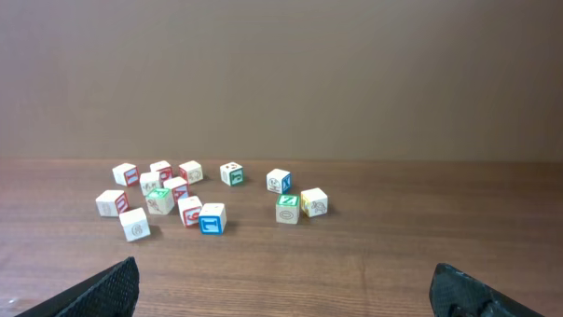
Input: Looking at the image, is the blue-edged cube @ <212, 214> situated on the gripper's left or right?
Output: Should be left.
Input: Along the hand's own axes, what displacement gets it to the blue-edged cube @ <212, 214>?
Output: It's 10.1 cm to the left, 15.7 cm down and 27.3 cm forward in the gripper's frame.
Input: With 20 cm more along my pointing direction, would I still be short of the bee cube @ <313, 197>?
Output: Yes.
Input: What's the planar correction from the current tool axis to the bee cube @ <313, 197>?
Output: To center the bee cube @ <313, 197> on the tool axis, the gripper moves 4.0 cm to the right and 15.5 cm down.
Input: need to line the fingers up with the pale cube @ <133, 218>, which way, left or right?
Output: It's left for the pale cube @ <133, 218>.
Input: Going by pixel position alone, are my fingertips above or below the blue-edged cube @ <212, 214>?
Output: In the camera image, the fingertips are below the blue-edged cube @ <212, 214>.
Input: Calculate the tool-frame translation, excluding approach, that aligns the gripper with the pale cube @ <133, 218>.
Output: To center the pale cube @ <133, 218> on the tool axis, the gripper moves 20.4 cm to the left and 15.9 cm down.
